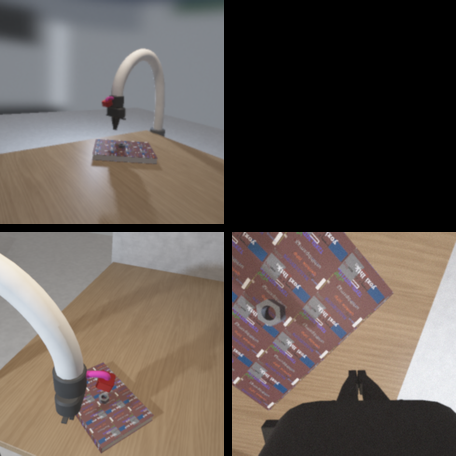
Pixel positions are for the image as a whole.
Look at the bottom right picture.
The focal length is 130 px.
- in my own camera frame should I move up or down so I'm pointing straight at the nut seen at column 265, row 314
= up
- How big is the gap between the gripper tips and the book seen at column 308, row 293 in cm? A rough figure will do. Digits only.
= 11
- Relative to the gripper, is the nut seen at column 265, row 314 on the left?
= Yep
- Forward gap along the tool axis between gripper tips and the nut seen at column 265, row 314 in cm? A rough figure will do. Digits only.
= 3
